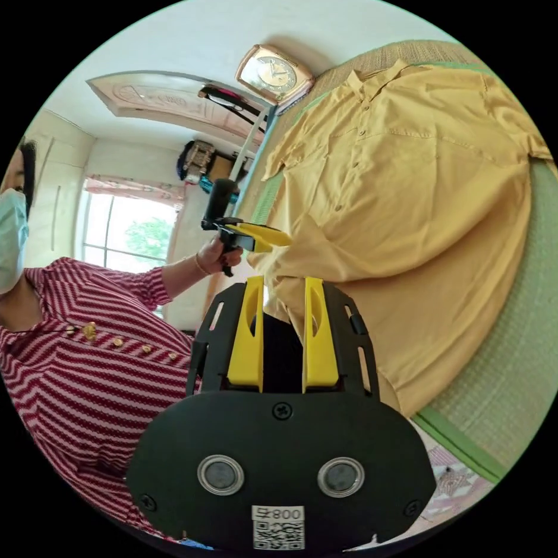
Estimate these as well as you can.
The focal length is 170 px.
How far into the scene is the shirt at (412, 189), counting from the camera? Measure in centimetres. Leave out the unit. 19.9
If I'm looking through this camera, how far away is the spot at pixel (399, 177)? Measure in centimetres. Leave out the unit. 22.1
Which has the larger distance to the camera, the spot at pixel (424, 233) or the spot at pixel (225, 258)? spot at pixel (225, 258)
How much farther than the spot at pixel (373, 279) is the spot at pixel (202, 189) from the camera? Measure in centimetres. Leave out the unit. 239.3
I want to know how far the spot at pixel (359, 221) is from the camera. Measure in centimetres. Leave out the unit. 28.2
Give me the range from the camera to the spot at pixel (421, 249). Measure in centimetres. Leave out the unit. 18.3
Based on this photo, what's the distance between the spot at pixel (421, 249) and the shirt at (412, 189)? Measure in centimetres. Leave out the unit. 10.9
